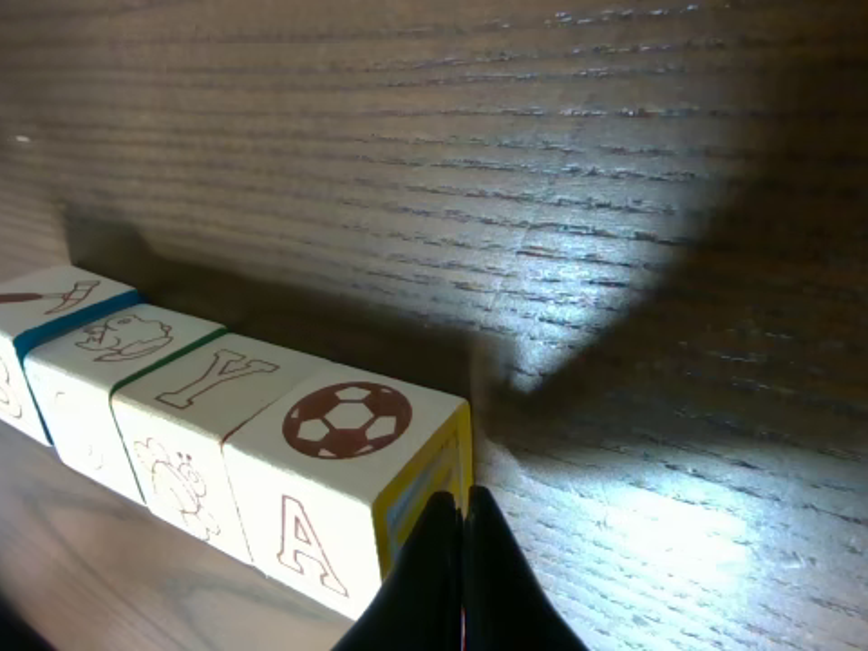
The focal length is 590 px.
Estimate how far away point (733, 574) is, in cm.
8.9
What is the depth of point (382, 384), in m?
0.107
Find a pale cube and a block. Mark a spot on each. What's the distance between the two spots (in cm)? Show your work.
Pale cube: at (344, 454), depth ~ 8.8 cm
Block: at (4, 319), depth ~ 12.2 cm
Difference in the image plane ~ 8.1 cm
Depth difference = 12.2 - 8.8 = 3.4 cm
Distance = sqrt(difference in the image plane**2 + depth difference**2) = sqrt(8.1**2 + 3.4**2) = 8.8 cm
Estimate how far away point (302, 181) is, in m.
0.100
